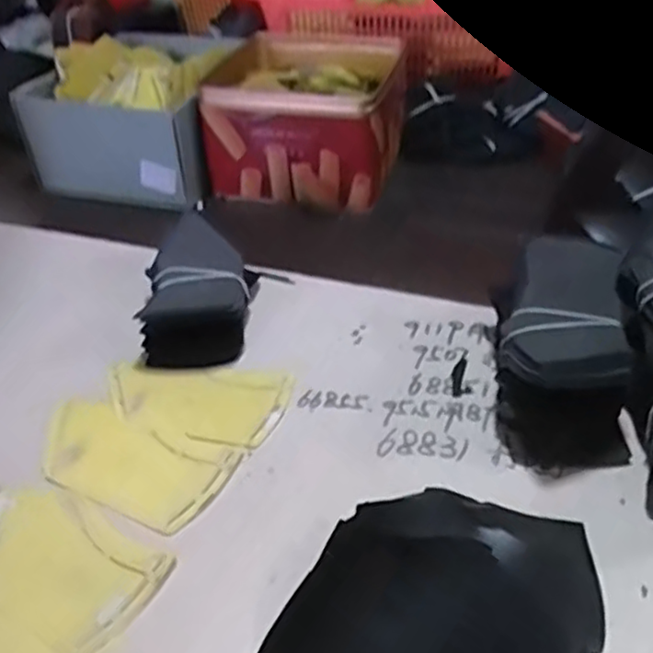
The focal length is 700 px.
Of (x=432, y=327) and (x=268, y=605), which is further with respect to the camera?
(x=432, y=327)

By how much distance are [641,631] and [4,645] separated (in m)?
0.338

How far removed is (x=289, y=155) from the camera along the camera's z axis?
2.290 feet

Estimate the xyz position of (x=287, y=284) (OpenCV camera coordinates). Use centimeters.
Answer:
(-3.5, -3.7, 61.8)

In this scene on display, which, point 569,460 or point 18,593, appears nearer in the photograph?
point 18,593

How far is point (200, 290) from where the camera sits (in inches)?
21.79

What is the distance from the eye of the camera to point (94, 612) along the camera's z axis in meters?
0.388

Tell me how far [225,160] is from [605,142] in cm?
38.6

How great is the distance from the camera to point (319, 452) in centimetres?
46.9

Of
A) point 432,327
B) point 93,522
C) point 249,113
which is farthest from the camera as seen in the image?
point 249,113

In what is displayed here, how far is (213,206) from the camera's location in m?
0.750

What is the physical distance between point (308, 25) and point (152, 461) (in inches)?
23.60

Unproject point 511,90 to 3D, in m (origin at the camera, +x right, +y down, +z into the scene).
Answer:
(0.220, -0.280, 0.830)

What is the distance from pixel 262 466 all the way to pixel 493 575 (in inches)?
6.49

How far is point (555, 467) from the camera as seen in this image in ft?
1.470

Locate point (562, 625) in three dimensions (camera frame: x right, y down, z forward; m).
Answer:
(0.121, 0.154, 0.360)

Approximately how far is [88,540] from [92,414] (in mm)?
103

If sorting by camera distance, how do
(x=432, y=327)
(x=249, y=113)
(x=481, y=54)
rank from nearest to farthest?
(x=432, y=327) → (x=249, y=113) → (x=481, y=54)

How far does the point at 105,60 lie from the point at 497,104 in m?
0.448

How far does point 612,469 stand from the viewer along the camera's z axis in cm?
44.8

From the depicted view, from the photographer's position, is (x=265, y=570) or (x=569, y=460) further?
(x=569, y=460)

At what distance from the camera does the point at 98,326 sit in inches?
23.14

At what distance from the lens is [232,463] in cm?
46.3
